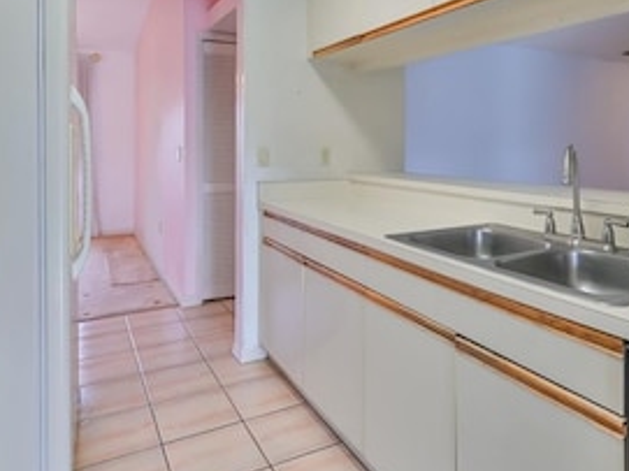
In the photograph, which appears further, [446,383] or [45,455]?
[45,455]

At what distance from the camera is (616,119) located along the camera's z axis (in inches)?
241

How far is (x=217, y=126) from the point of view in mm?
4016

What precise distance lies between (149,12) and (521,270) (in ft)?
16.3

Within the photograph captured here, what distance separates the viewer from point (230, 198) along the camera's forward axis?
410 cm

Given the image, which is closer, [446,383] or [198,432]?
[446,383]

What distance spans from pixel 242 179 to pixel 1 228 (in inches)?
58.0

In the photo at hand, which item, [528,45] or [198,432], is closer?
[198,432]

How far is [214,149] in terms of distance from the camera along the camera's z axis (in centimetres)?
402

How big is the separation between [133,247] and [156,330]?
323cm

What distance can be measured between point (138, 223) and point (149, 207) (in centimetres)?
123

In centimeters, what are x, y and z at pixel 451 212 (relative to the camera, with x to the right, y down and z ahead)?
(63, -12, 222)

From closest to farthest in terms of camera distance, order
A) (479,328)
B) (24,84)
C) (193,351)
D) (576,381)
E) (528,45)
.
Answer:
(576,381)
(479,328)
(24,84)
(193,351)
(528,45)

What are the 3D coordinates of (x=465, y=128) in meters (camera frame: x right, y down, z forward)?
(1.58, -1.12, 4.90)

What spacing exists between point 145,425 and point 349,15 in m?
2.16

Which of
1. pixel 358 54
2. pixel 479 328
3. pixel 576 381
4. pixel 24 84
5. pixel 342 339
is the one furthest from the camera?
pixel 358 54

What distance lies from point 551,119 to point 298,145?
12.8 feet

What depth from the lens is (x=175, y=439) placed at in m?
2.44

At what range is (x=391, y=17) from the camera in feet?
7.13

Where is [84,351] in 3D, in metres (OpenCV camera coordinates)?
(-1.31, 0.61, 3.41)

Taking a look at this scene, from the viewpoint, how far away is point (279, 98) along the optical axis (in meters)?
2.96

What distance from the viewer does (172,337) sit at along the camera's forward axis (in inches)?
141

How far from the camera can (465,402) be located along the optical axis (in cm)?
143
